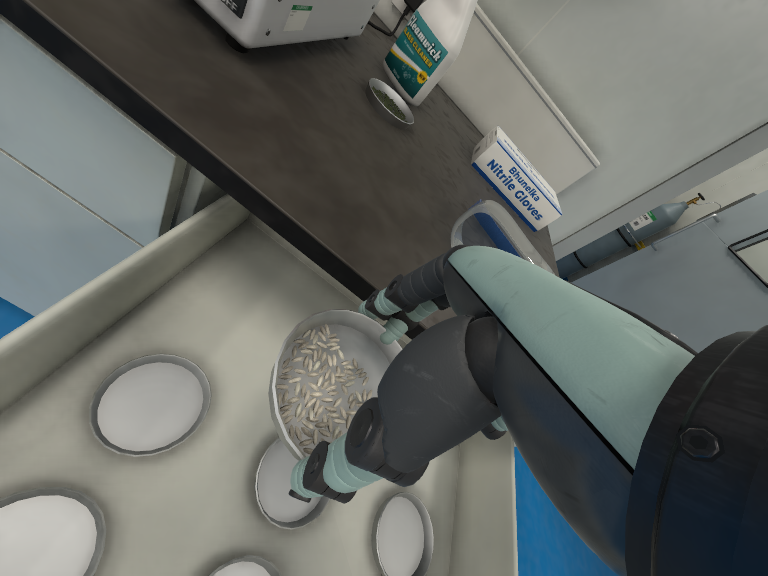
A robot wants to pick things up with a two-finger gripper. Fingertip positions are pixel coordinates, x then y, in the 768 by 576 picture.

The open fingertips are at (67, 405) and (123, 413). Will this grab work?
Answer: No

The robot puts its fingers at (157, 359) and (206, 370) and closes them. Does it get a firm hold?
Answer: No

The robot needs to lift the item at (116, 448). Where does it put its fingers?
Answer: [[128, 474], [133, 430]]

